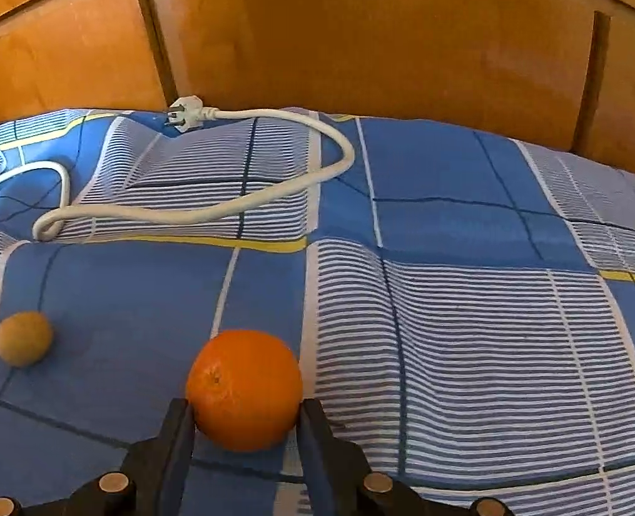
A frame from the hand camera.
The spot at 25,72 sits 10 in from the camera.
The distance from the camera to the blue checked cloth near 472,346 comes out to 6 in.
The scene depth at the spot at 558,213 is 9 in.
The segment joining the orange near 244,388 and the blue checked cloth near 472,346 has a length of 4 in.
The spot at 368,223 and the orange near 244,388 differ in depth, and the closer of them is the orange near 244,388.
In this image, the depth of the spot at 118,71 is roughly 11 in.
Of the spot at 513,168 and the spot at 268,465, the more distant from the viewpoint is the spot at 513,168.
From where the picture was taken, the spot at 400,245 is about 8 in away.
